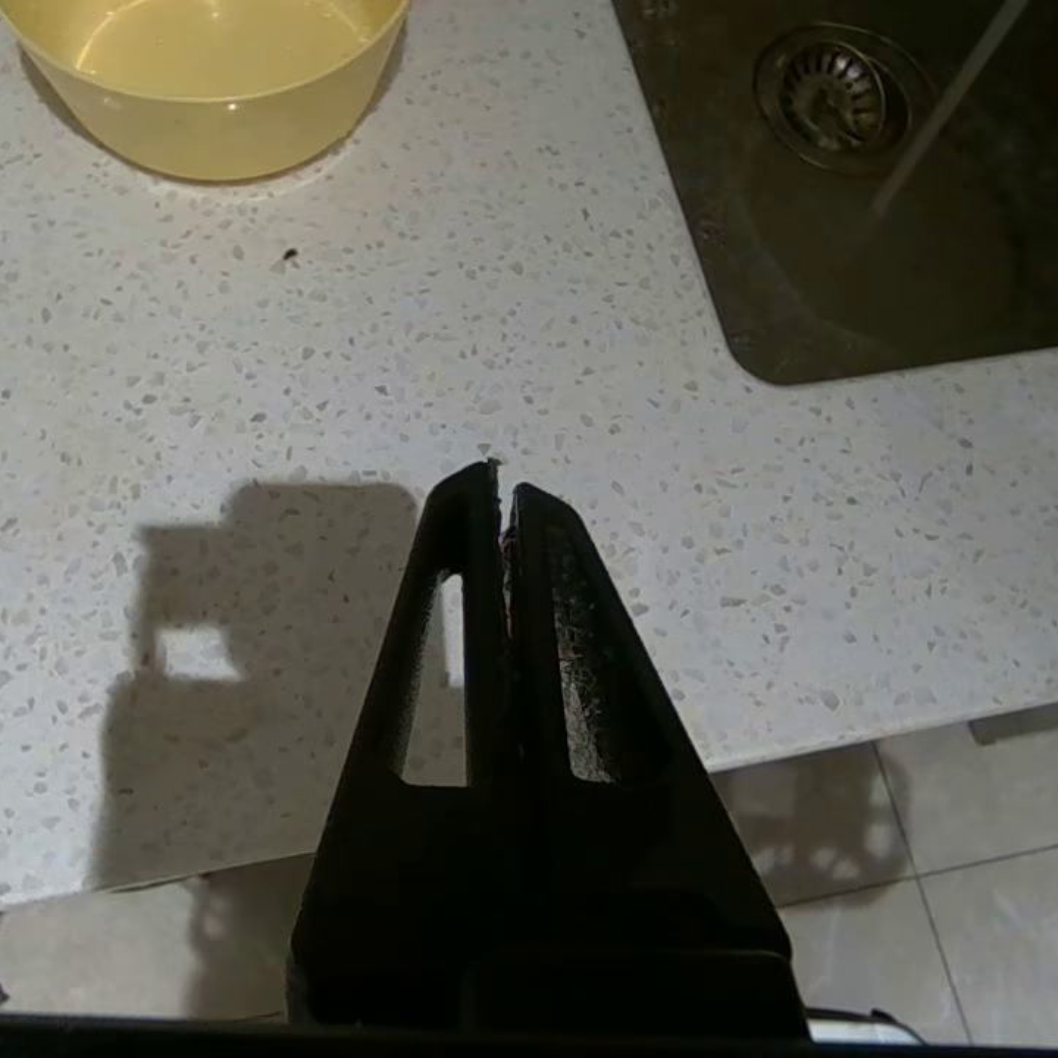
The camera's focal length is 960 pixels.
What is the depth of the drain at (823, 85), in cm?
31.2
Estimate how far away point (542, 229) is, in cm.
29.0
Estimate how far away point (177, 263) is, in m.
0.28
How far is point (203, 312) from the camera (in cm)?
27.5
